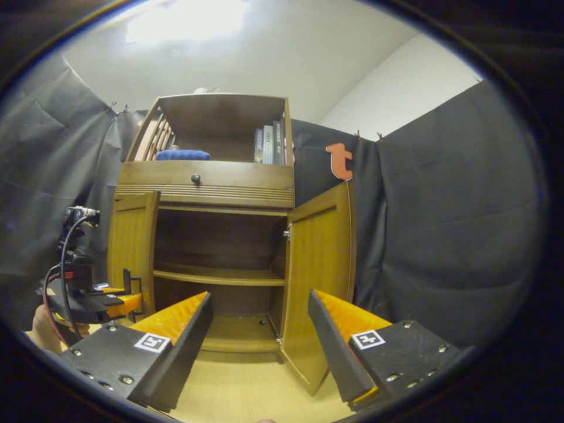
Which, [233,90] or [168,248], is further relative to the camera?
[233,90]

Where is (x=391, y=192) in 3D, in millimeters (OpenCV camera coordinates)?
(736, -146, 1104)

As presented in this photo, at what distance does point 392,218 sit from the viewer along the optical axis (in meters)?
1.06

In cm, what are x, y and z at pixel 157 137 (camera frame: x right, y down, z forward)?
(-57.2, -40.4, 68.0)

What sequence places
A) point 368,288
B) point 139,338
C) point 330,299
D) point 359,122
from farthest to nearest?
point 359,122, point 368,288, point 330,299, point 139,338

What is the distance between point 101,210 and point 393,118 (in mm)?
2256

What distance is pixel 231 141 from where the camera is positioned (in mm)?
973

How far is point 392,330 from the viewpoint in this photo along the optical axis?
6.8 cm

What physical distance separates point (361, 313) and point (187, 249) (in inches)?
32.77

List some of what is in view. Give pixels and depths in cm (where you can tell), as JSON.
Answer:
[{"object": "wooden shoe cabinet", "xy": [211, 175], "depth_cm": 51.6}, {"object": "shelf", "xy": [217, 274]}, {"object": "blue cloth", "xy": [183, 155], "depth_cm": 53.4}]

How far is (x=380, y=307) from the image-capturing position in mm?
937

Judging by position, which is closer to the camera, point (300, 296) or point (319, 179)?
point (300, 296)

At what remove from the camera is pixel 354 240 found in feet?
0.84

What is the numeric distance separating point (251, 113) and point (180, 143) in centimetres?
46.2

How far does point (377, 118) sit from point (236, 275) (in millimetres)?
1903

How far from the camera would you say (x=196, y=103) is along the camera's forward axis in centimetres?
68.1

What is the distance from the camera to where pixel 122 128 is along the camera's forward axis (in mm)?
773

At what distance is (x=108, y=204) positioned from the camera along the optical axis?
0.70 meters
